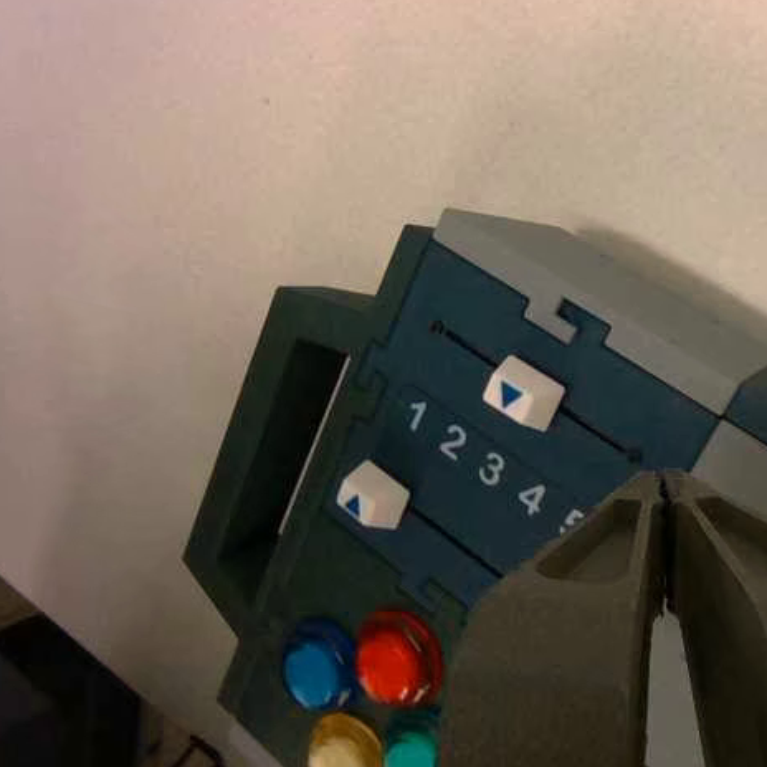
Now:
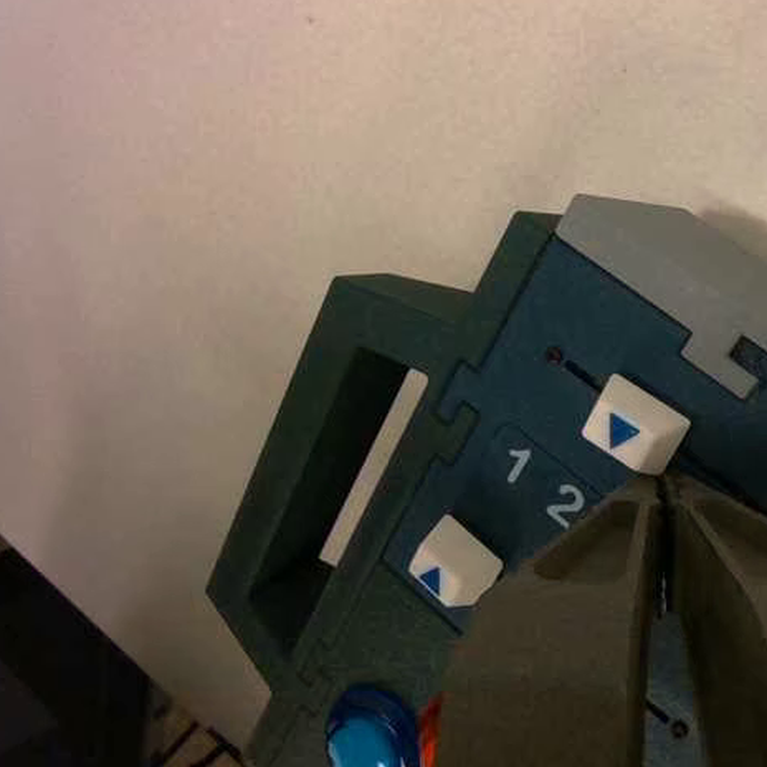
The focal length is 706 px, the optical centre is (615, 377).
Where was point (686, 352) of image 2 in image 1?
[527, 315]
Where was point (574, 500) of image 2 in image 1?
[458, 436]
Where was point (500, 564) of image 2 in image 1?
[407, 494]
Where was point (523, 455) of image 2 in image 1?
[420, 407]
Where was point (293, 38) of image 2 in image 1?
[252, 116]
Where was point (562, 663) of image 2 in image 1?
on the gripper
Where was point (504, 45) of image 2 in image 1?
[419, 111]
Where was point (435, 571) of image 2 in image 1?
[356, 498]
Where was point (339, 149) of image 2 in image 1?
[292, 203]
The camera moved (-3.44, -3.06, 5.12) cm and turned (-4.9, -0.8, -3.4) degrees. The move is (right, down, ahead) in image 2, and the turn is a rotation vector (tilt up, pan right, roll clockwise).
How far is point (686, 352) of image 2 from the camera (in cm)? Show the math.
In image 1: (527, 315)
Lens distortion: small
Corrected for the turn = (527, 315) rotated by (4.9, 0.8, 3.4) degrees = (542, 249)
Shift in x = 542 - 686 = -144 px
Pixels from centre = 542 - 615 = -73 px
Depth = (focal length * move right - pixels from centre * move ahead) / shift = (706 * (-3.44) - (-73) * 5.12) / (-144) = (-2428.64 - (-373.76)) / (-144) = -2054.88 / (-144) = 14.3 cm
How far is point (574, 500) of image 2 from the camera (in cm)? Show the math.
In image 1: (458, 436)
Lens distortion: small
Corrected for the turn = (458, 436) rotated by (4.9, 0.8, 3.4) degrees = (467, 366)
Shift in y = 366 - 500 = -134 px
Pixels from centre = 366 - 377 = -11 px
Depth = (focal length * move down - pixels from centre * move ahead) / shift = (706 * (-3.06) - (-11) * 5.12) / (-134) = (-2160.36 - (-56.32)) / (-134) = -2104.04 / (-134) = 15.7 cm
